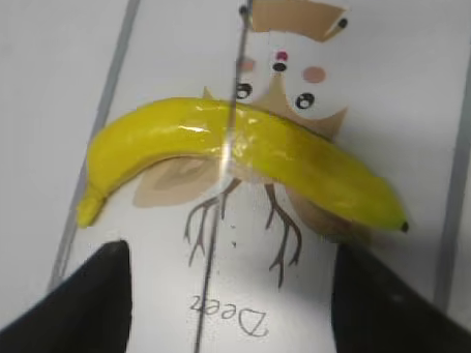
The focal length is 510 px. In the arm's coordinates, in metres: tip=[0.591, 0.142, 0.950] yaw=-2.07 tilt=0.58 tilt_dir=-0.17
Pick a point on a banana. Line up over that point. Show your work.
Banana: pixel (168, 128)
Going straight down, the gripper lands at: (287, 259)
Offset right in the image ≈ -0.062 m
Offset up in the image ≈ 0.070 m
Image right, in the arm's axes = (cos(yaw), sin(yaw)) = (cos(-2.07), sin(-2.07)) = (-0.479, -0.878)
Image up, in the arm's axes = (-sin(yaw), cos(yaw)) = (0.878, -0.479)
Move = offset right * image right + offset up * image up = -0.062 * (-0.479, -0.878) + 0.070 * (0.878, -0.479) = (0.091, 0.021) m
New position = tip + move = (0.591, 0.142) + (0.091, 0.021) = (0.682, 0.163) m
Length of the move = sqrt(0.091^2 + 0.021^2) = 0.093 m
Already lined up (within 0.02 m)? 0.093 >= 0.02, so no
